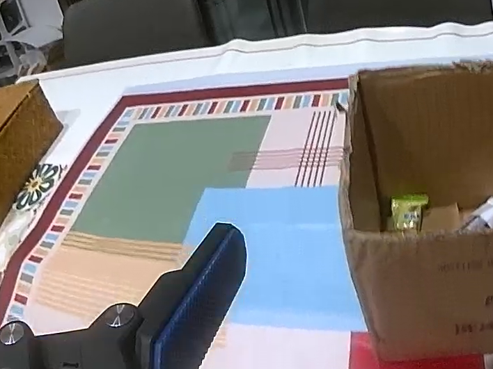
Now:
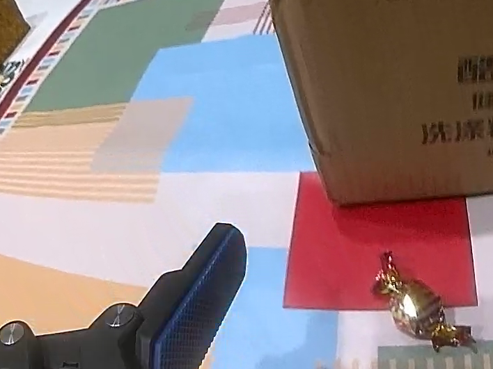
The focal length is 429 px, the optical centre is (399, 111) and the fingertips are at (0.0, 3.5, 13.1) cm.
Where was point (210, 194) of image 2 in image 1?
[272, 346]
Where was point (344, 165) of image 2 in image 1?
[393, 343]
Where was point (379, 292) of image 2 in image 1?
out of view
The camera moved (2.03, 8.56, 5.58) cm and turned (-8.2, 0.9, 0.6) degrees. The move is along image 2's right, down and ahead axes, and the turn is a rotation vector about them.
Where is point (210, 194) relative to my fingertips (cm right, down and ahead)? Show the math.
Match in image 1: (272, 346)
Lens distortion: too large to triangulate
Estimated depth ≈ 24.7 cm
Right of the camera ≈ -11.9 cm
Down from the camera ≈ 5.2 cm
From the fingertips = (right, down, depth) − fingertips = (-11.9, 5.2, 24.7) − (0.0, 3.5, 13.1) = (-11.9, 1.7, 11.6) cm
If I closed now, would that point be between the fingertips? no
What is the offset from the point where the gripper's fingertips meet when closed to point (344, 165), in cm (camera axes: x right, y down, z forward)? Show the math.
Match in image 1: (393, 343)
Lens distortion: too large to triangulate
Estimated depth ≈ 20.4 cm
Right of the camera = (x − centre x) × depth ÷ focal length = (344 − 399) × 20.4 ÷ 429 = -2.6 cm
Down from the camera = (y − centre y) × depth ÷ focal length = (165 − 111) × 20.4 ÷ 429 = 2.6 cm
From the fingertips = (right, down, depth) − fingertips = (-2.6, 2.6, 20.4) − (0.0, 3.5, 13.1) = (-2.6, -0.9, 7.3) cm
If I closed now, would that point be between the fingertips? no
